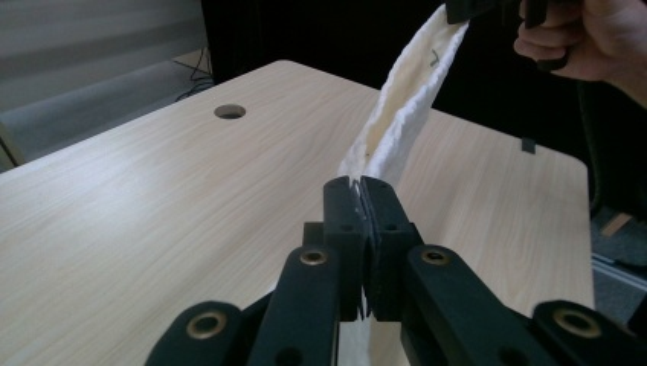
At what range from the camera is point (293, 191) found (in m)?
0.398

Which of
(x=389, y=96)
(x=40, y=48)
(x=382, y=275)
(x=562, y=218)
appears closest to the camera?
(x=382, y=275)

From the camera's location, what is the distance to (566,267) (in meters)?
0.347

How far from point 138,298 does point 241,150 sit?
0.228 meters

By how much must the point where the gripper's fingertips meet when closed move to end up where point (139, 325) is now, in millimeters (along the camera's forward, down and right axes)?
(147, 105, -155)

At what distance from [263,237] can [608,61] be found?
14.14 inches

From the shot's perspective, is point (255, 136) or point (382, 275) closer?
point (382, 275)

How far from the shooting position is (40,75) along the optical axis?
1.229m

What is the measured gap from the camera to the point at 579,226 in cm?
39.8

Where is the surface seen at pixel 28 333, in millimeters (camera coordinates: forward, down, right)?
(249, 113, -223)

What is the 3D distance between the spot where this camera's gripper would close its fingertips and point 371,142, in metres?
0.090

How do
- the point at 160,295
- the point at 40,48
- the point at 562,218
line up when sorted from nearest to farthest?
the point at 160,295 → the point at 562,218 → the point at 40,48

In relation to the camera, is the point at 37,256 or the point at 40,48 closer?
the point at 37,256

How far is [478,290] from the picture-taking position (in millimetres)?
61

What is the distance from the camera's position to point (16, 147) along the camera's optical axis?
1227mm

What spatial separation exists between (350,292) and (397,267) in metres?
0.013

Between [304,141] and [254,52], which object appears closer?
[304,141]

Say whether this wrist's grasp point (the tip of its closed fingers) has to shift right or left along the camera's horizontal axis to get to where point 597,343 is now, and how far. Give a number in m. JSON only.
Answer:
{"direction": "right", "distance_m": 0.032}

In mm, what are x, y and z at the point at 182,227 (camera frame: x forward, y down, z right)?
(339, 46, -145)

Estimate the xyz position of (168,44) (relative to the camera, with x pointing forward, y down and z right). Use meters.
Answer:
(1.662, -0.699, -0.783)

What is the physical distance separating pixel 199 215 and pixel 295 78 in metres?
0.385

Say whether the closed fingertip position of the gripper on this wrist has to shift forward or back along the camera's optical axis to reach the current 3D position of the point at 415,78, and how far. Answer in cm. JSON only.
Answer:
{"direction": "forward", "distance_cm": 12.1}

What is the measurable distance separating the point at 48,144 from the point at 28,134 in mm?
113

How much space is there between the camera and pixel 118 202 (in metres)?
0.356

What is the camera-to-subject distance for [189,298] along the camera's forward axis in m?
0.282

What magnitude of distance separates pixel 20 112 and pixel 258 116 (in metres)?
1.637

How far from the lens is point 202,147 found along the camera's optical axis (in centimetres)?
44.7
